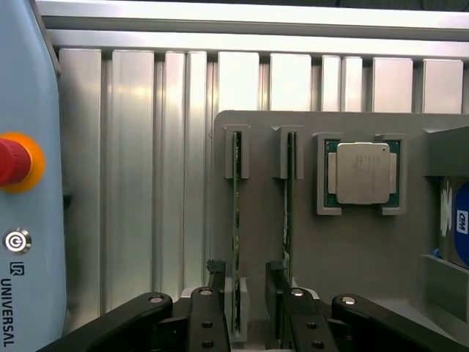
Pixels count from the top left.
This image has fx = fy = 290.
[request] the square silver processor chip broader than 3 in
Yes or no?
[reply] No.
